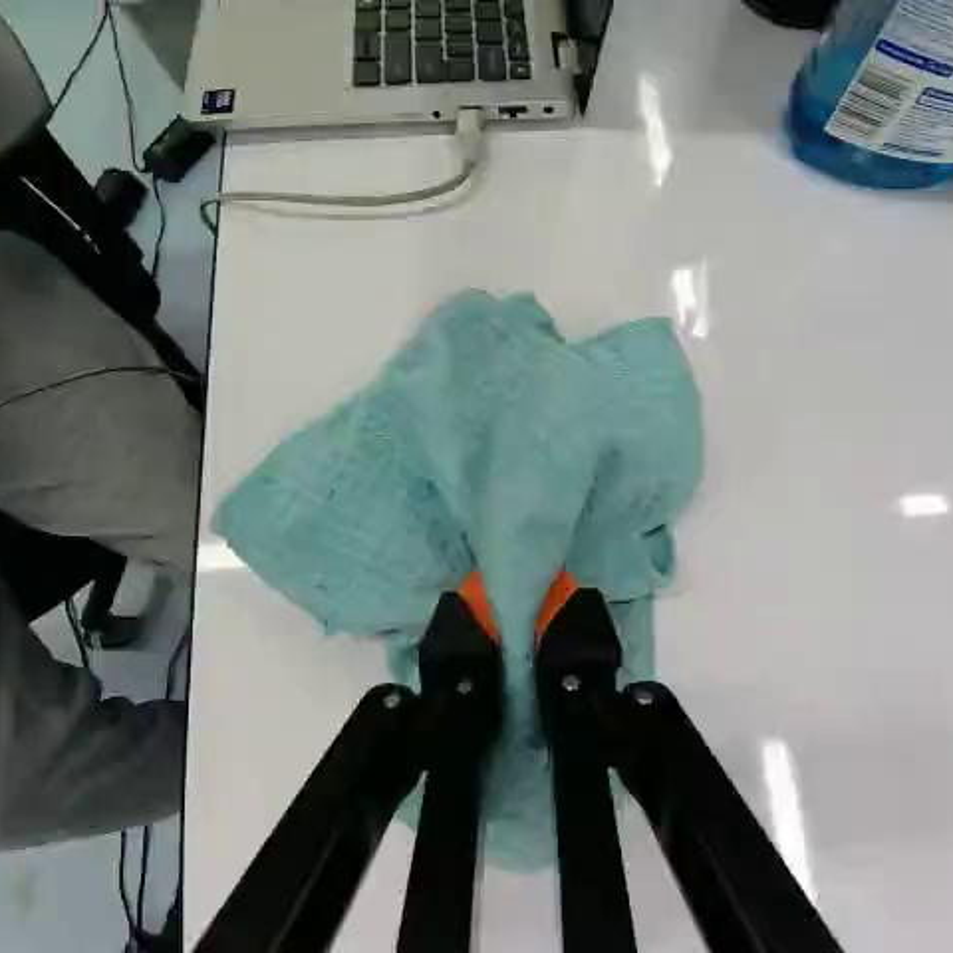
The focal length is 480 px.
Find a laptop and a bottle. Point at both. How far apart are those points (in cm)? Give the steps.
Laptop: pixel (278, 64), depth ≈ 26.4 cm
Bottle: pixel (910, 88), depth ≈ 21.4 cm
Difference in the image plane ≈ 32.5 cm
Depth difference = 26.4 - 21.4 = 5.0 cm
Straight-line distance = √(difference in the image plane² + depth difference²) = √(32.5² + 5.0²) = 32.9 cm
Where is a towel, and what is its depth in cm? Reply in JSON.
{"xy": [513, 451], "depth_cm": 15.4}
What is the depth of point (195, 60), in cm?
26.2
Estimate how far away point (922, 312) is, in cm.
24.6
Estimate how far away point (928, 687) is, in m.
0.199
